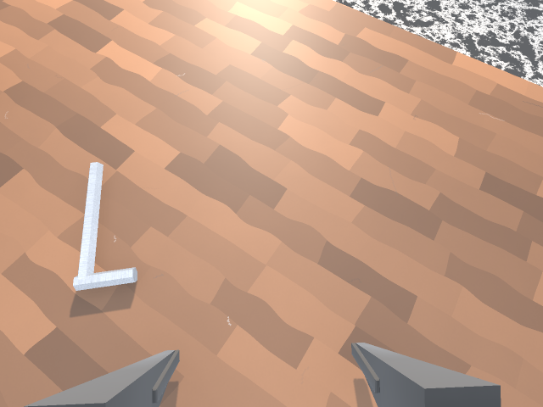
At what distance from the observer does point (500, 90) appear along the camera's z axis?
0.235 meters

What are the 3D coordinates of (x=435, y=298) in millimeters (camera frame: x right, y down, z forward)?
(87, 50, 167)

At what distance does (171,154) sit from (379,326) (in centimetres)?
15.7

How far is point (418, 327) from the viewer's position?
0.161 meters

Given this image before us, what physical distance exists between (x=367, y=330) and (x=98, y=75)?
0.246 meters

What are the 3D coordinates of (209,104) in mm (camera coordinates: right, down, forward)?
(-44, -69, 222)

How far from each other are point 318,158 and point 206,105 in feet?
0.287

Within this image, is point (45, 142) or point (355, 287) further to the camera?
point (45, 142)

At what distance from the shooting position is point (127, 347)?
15.3 centimetres

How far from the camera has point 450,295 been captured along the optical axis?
168mm

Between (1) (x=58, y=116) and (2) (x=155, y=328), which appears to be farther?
(1) (x=58, y=116)

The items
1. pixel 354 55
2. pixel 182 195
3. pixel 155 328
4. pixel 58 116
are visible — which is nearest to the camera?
pixel 155 328

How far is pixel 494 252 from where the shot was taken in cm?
17.9

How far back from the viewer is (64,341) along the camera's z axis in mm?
154

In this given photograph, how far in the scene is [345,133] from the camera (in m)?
0.214

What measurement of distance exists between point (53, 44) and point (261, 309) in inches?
10.03

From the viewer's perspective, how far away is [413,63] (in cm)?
24.6
